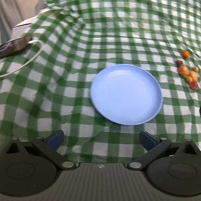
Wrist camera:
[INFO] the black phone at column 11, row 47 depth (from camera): 22 cm
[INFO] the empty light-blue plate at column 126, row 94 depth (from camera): 31 cm
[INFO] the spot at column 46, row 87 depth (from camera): 26 cm
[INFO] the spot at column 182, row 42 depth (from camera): 41 cm
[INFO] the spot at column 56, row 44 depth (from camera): 33 cm
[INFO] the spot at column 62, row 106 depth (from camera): 29 cm
